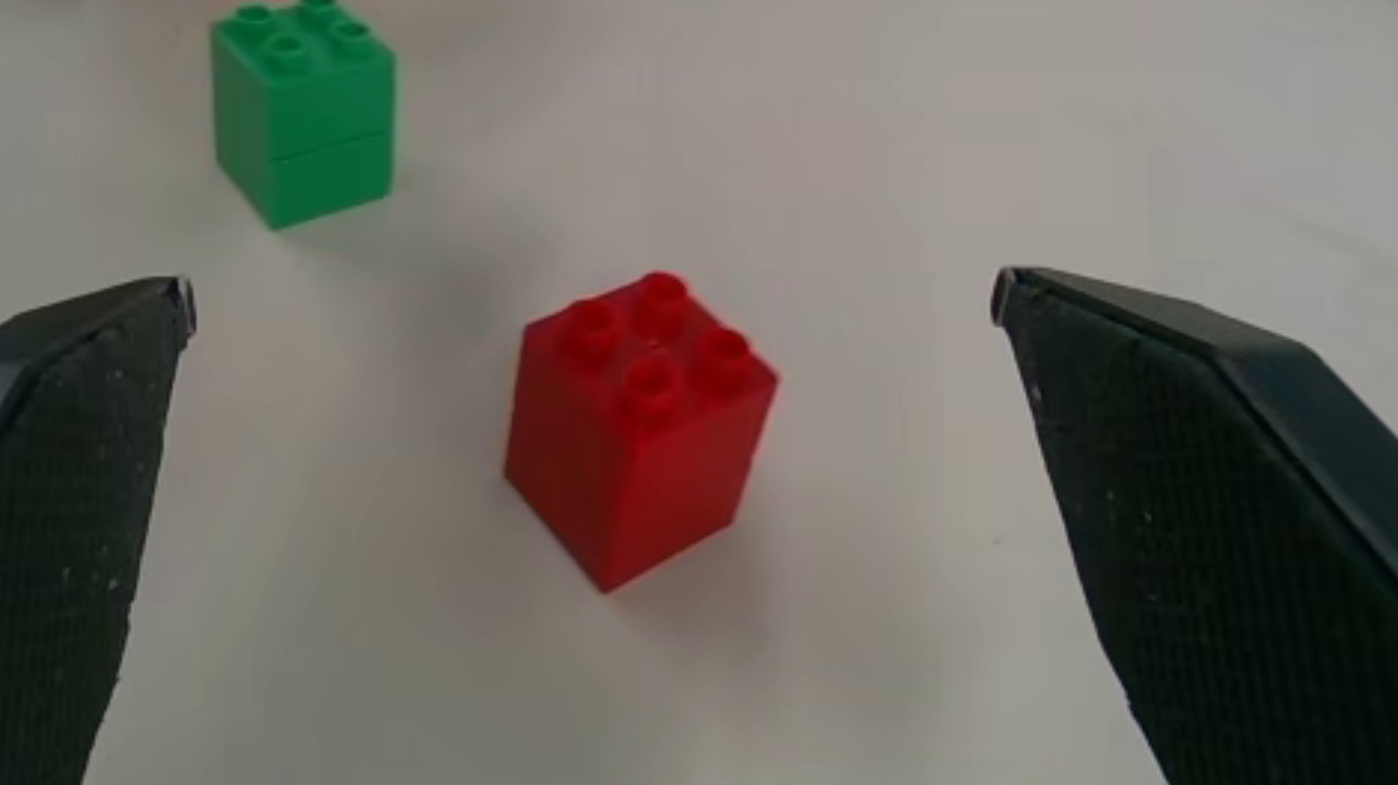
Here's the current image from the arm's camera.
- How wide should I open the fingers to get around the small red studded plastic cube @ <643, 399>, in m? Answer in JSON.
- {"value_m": 0.048}
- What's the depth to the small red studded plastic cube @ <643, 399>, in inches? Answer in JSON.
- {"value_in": 7.1}
